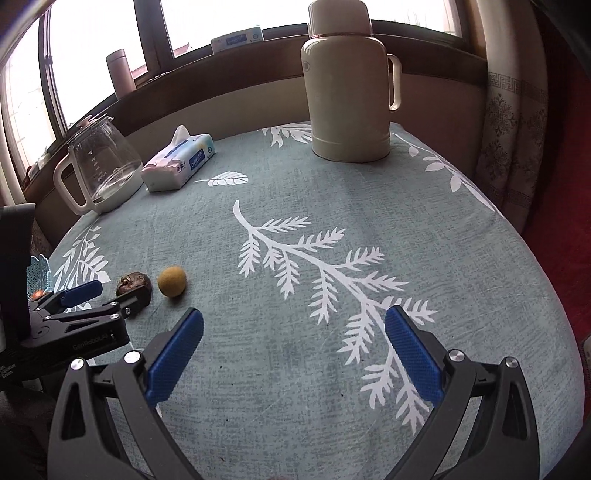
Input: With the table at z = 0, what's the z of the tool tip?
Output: About 2.6 centimeters
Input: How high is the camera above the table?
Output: About 14.4 centimeters
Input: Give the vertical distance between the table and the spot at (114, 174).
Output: About 5.2 centimeters
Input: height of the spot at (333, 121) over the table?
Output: About 5.3 centimeters
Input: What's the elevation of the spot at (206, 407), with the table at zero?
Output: About 0.0 centimeters
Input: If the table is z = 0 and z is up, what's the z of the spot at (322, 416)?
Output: About 0.0 centimeters
